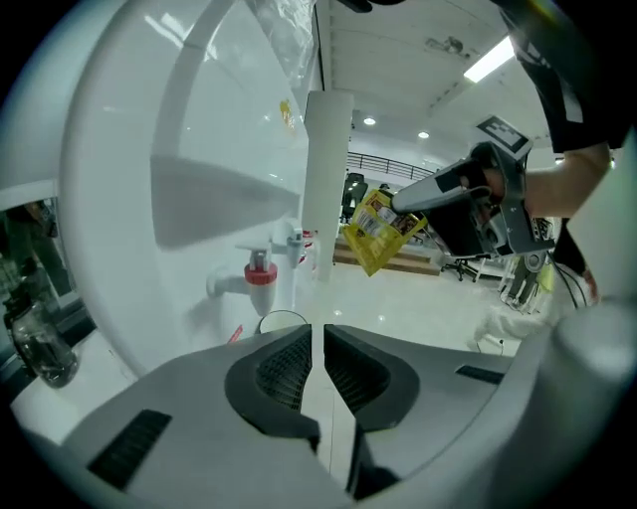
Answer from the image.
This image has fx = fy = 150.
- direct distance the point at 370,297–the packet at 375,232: 142.7 centimeters
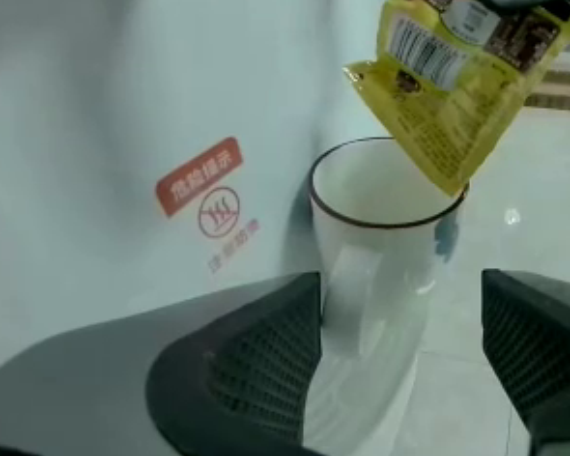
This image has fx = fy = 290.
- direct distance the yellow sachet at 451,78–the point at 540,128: 174.6 centimeters
